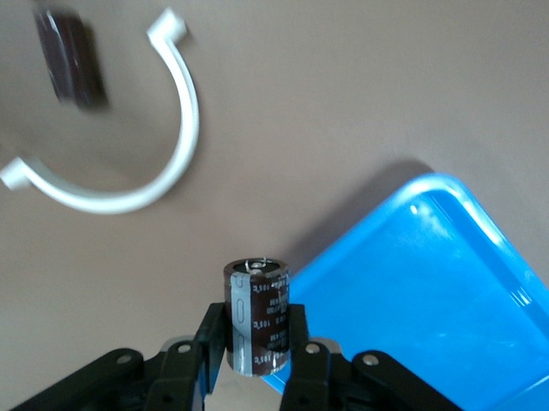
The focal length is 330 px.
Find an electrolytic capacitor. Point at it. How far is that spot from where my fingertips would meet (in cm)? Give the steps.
Where the fingertips would meet: pixel (256, 334), depth ≈ 16.4 cm
Electrolytic capacitor: pixel (256, 282), depth ≈ 14.3 cm
Ahead = object depth - fingertip depth = 14.3 - 16.4 = -2.1 cm
Right of the fingertips ≈ 0.1 cm
Down from the fingertips ≈ -3.1 cm
Total distance = sqrt(ahead^2 + right^2 + down^2) = sqrt((-2.1)^2 + 0.1^2 + (-3.1)^2) = 3.7 cm
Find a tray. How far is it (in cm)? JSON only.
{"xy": [427, 286], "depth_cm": 33.5}
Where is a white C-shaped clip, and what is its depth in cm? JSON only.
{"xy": [21, 173], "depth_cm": 27.7}
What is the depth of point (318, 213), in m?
0.311
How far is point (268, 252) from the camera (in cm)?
32.3
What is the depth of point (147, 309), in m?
0.341
